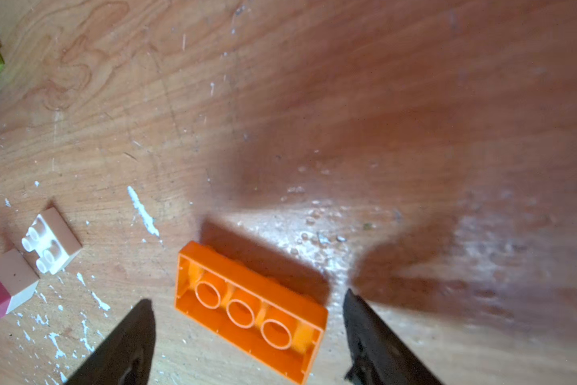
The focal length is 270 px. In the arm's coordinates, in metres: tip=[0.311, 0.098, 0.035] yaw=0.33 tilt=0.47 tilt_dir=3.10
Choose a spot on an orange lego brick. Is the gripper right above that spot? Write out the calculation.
Orange lego brick: pixel (250, 311)
Going straight down, the gripper lands at: (265, 287)
Offset right in the picture ≈ -0.006 m
Offset up in the picture ≈ -0.012 m
Picture right, in the arm's axes = (cos(yaw), sin(yaw)) = (cos(0.33), sin(0.33)) = (0.946, 0.324)
Picture up, in the arm's axes = (-sin(yaw), cos(yaw)) = (-0.324, 0.946)
Move = offset right × picture right + offset up × picture up = -0.006 × (0.946, 0.324) + (-0.012) × (-0.324, 0.946) = (-0.002, -0.013) m
Goal = tip + move = (0.311, 0.098) + (-0.002, -0.013) = (0.309, 0.085) m
Length of the move = √((-0.002)² + (-0.013)²) = 0.013 m
Lined up (within 0.02 m)? 0.013 < 0.02, so yes
